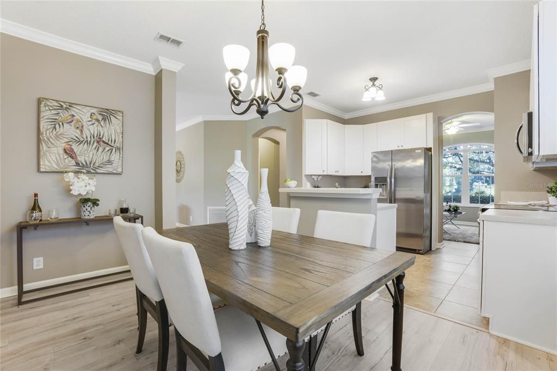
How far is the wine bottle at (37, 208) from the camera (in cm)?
252.0
